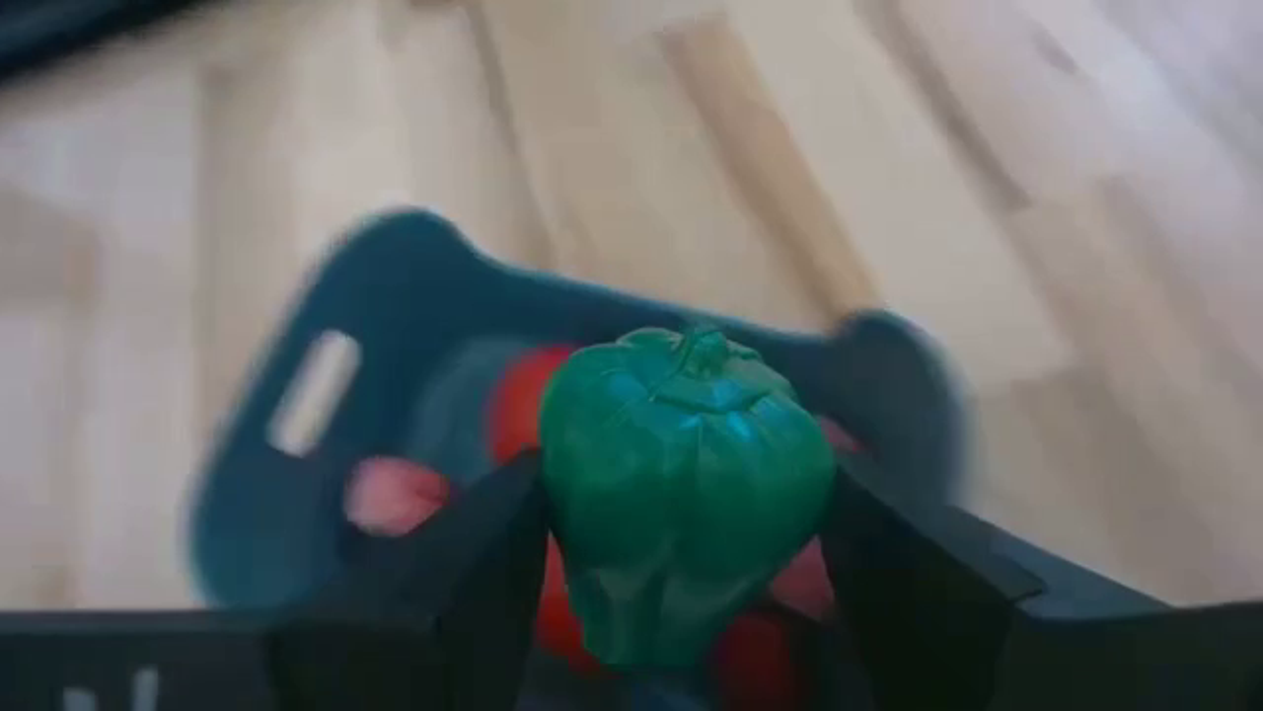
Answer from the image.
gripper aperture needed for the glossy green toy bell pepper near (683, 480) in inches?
1.7

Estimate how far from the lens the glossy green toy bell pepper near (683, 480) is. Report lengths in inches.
3.3

